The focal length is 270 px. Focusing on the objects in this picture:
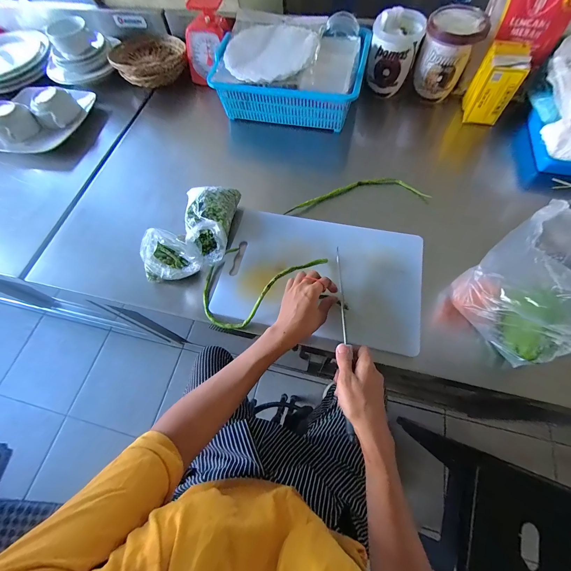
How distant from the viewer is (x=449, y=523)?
0.671 metres

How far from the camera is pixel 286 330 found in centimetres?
38.3

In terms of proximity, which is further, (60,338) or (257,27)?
(60,338)

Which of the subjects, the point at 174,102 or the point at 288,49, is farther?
the point at 174,102

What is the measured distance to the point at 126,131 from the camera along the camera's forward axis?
684 mm

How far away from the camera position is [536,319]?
33.0cm

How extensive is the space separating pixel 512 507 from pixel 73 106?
1.484 metres

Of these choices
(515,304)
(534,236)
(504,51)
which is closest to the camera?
(534,236)

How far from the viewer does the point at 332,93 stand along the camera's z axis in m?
0.578

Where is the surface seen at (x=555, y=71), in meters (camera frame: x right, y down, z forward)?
(0.527, -0.418, 0.527)

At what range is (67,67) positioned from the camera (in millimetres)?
754

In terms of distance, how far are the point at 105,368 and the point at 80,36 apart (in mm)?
1319

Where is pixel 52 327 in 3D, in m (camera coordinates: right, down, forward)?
(-1.268, 0.231, 1.471)

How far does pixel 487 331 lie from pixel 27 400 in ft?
6.179

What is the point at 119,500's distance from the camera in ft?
0.760

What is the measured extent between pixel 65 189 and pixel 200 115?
0.463m

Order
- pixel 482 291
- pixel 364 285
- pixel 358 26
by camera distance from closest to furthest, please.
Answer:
1. pixel 482 291
2. pixel 364 285
3. pixel 358 26

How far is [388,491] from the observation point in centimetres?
28.4

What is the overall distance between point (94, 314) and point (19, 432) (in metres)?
0.630

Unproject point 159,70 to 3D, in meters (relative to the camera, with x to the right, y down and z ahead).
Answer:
(-0.330, -0.565, 0.708)

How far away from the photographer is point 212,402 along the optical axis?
332mm

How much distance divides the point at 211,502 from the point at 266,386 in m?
0.997

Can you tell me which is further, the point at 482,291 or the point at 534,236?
the point at 482,291
